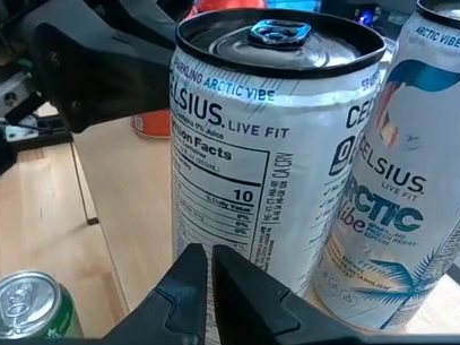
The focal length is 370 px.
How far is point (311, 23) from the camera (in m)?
0.109
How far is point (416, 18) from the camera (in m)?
0.127
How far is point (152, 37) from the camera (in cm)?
15.9
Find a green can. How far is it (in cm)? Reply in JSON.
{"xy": [28, 305], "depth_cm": 24.1}
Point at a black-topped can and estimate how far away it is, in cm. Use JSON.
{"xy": [275, 68], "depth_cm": 8.0}
